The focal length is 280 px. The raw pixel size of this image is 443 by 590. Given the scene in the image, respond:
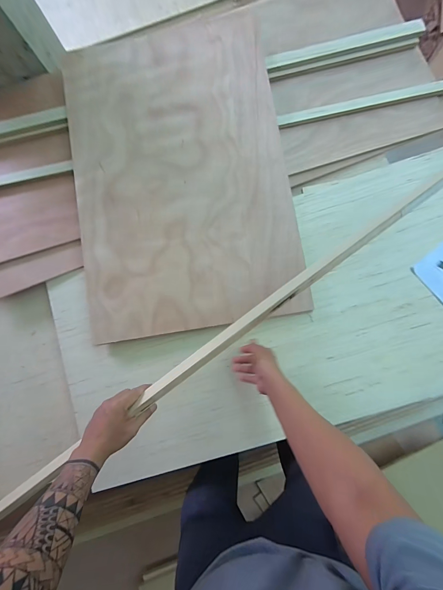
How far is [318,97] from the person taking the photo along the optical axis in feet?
2.66

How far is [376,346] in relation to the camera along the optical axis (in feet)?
2.31

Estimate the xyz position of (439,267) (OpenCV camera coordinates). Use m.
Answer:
(0.553, -0.070, 0.704)

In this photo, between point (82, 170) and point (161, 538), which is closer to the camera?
point (82, 170)

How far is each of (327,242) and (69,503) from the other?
752 mm

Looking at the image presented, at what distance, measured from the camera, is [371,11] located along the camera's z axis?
82.5 centimetres

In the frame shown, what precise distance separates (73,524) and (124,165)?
0.80m

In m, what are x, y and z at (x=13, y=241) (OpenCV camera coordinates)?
(-0.631, -0.162, 0.841)

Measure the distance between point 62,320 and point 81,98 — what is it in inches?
25.45

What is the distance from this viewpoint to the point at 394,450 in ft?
3.83

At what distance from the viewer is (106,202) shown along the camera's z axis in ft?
2.51

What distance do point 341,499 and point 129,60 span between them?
1.13 m

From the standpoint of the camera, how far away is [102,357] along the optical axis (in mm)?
750

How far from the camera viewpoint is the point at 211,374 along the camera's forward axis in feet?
2.44

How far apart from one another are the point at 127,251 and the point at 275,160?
47.5 centimetres

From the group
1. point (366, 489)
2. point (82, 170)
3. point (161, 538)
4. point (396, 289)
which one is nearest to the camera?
point (366, 489)

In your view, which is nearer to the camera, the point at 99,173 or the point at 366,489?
the point at 366,489

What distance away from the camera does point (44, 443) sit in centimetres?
76.2

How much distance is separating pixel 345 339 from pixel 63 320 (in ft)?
2.56

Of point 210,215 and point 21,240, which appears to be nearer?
point 210,215

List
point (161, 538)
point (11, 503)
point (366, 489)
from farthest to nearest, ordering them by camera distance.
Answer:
1. point (161, 538)
2. point (11, 503)
3. point (366, 489)

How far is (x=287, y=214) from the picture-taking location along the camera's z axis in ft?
2.42

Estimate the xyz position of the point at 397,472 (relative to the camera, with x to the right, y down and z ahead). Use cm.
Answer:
(71.0, 71.5, 111.7)
